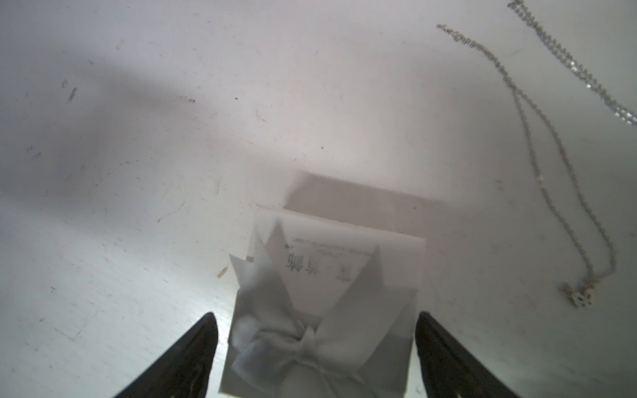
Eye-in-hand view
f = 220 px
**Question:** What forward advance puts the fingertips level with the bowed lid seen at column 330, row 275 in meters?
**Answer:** 0.009 m

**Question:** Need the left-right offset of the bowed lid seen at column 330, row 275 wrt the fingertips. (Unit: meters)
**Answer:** 0.005 m to the right

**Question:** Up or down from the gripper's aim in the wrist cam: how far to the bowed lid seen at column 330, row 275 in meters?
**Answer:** 0.017 m up

